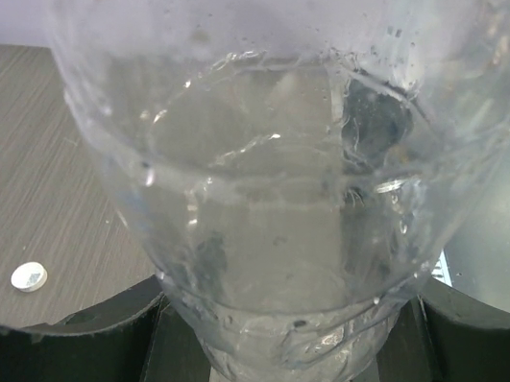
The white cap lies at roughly 16.0 inches from the camera.
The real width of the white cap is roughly 1.5 inches.
